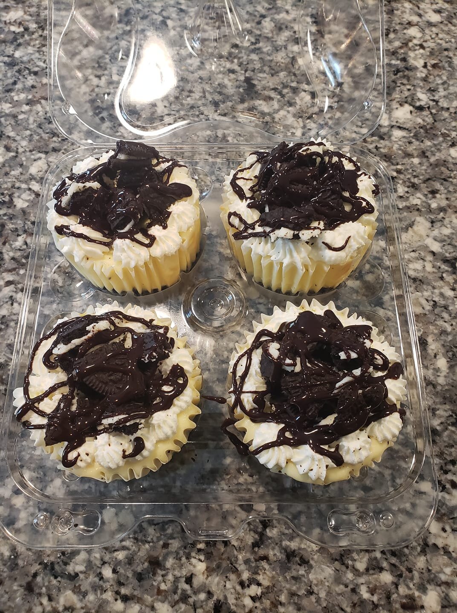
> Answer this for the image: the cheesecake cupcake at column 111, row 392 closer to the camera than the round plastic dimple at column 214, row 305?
Yes.
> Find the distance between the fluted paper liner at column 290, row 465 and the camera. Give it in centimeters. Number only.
26.2
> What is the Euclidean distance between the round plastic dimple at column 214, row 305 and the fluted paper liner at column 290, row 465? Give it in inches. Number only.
3.4
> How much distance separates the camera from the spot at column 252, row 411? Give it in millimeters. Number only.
268
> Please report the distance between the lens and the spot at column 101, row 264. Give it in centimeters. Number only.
29.4
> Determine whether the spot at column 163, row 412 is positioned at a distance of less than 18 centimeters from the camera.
No.
